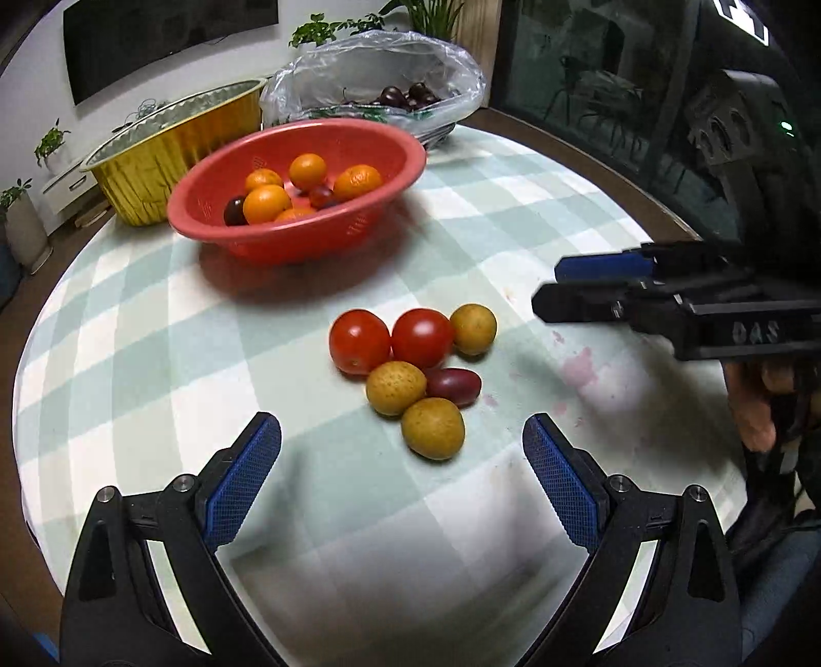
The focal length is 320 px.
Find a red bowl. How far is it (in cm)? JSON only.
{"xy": [346, 142], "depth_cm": 25.5}
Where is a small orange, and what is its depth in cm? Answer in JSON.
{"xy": [263, 202], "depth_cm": 20.3}
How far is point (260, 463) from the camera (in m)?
0.10
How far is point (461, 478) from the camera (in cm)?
13.1
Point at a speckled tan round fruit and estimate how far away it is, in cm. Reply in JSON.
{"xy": [394, 385], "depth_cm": 13.6}
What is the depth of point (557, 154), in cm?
159.6
